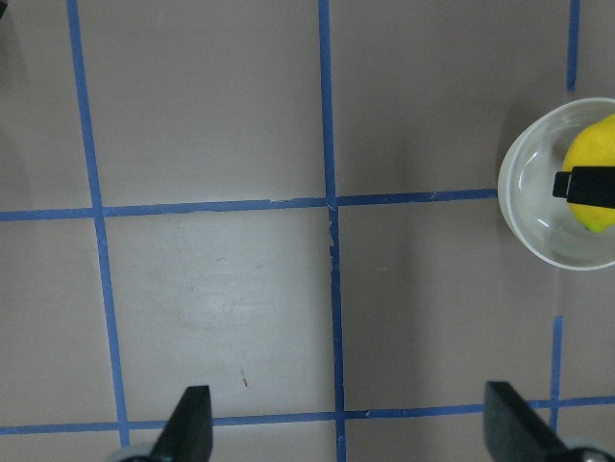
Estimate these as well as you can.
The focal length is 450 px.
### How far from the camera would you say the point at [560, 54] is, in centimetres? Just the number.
43.7

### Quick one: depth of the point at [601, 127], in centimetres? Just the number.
39.1

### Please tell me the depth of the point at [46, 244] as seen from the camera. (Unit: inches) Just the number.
18.1

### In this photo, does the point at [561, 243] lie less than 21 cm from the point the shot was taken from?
No.

